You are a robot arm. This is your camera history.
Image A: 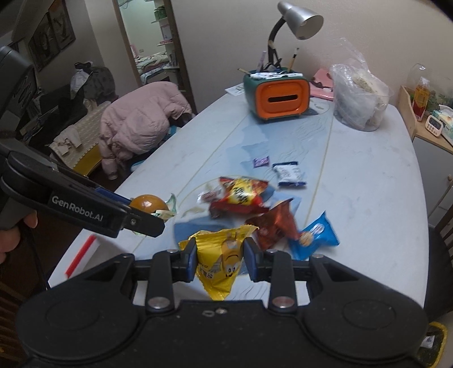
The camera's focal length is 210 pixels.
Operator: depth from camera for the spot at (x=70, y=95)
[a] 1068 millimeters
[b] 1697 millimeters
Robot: b
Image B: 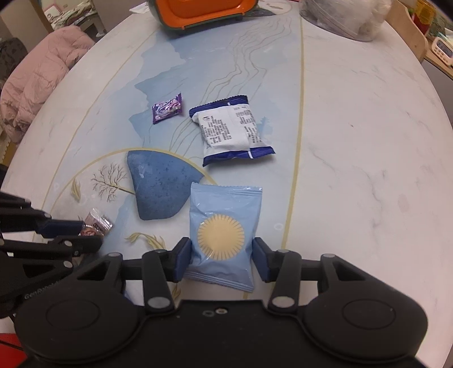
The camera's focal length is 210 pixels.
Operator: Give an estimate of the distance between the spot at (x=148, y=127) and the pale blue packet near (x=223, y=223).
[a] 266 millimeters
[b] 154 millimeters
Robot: b
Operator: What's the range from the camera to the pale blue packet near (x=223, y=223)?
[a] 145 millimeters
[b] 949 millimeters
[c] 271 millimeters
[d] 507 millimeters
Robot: a
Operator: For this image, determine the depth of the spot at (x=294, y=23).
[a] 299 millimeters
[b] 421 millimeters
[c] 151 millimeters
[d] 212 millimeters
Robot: a
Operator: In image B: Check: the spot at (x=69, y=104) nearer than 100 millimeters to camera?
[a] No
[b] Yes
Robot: a
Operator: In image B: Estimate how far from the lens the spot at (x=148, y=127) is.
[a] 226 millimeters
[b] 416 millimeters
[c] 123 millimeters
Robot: a
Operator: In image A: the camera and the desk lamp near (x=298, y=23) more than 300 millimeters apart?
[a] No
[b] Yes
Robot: b
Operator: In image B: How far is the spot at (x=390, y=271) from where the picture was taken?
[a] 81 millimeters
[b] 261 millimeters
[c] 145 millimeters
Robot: c
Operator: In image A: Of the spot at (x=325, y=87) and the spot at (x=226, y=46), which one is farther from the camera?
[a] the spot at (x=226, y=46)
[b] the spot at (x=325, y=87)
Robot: a
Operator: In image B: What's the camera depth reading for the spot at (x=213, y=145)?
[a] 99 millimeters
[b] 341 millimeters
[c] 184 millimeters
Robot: c
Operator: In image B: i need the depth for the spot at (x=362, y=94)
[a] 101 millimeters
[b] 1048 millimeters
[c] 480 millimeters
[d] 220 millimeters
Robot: d
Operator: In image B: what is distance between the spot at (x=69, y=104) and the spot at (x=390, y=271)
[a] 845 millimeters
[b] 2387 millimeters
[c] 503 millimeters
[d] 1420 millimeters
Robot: c
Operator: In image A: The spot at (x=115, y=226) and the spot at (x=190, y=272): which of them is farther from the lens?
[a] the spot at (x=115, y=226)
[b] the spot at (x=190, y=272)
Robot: a
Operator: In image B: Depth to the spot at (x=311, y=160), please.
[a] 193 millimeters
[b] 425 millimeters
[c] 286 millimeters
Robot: a
